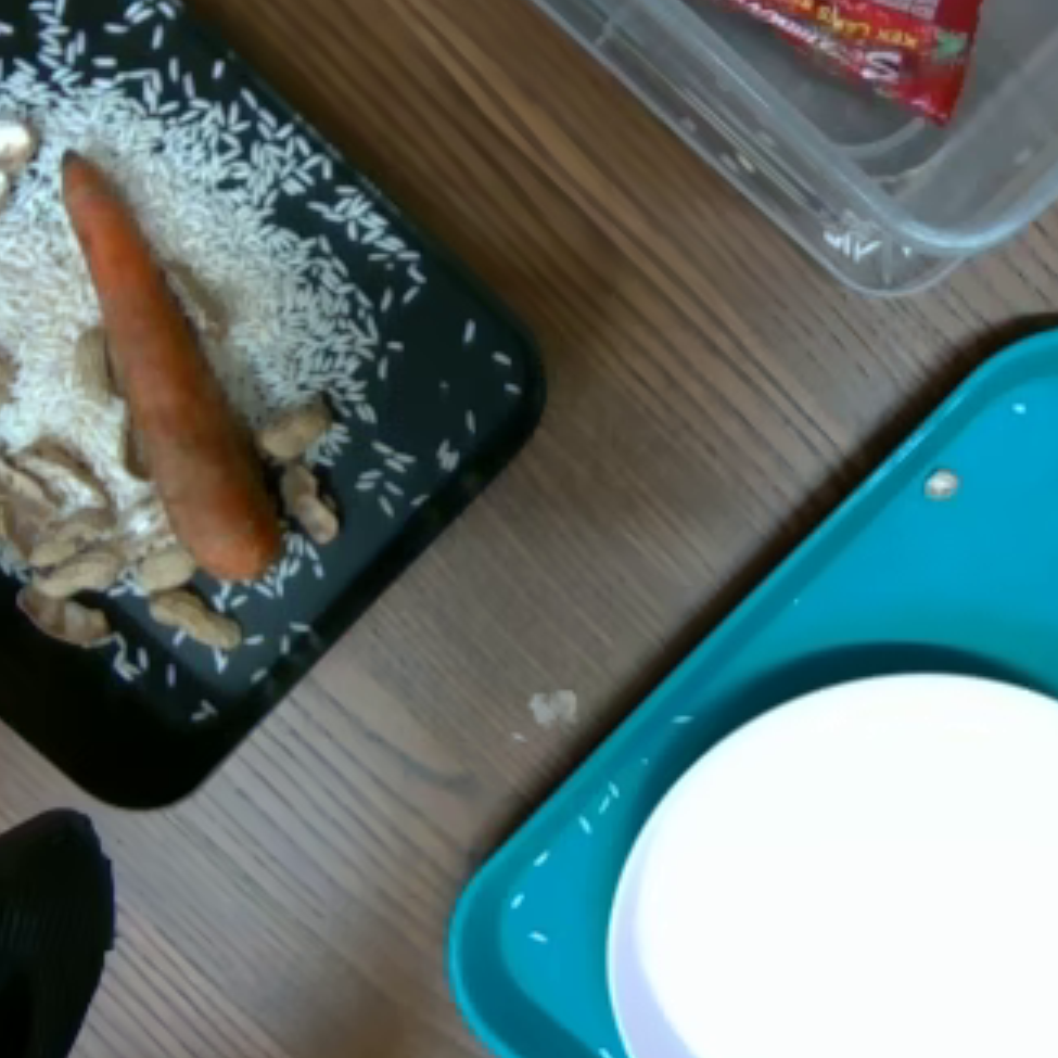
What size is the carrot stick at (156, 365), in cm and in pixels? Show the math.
Real size: about 13.3 cm
Edge pixels: (63, 159), (253, 577)
Apparent size = sqrt((253 - 63)^2 + (577 - 159)^2) = 459 px
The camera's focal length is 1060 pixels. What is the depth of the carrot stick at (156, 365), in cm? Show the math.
Distance = focal length * real size / apparent size = 1060 * 13.3 / 459 = 30.7 cm
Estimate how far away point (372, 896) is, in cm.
35.1
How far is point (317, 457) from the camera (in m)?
0.32
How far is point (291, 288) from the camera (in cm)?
31.1
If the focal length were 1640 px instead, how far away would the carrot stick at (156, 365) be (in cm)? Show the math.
Distance = focal length * real size / apparent size = 1640 * 13.3 / 459 = 47.5 cm
